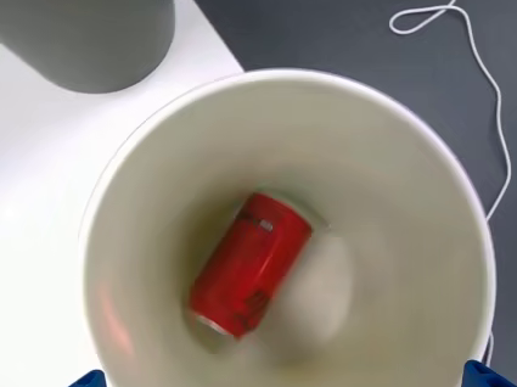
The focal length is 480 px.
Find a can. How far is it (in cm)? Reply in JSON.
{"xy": [237, 284], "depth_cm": 37.9}
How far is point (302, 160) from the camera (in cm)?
34.3
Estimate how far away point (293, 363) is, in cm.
42.3
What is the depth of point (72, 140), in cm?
47.8
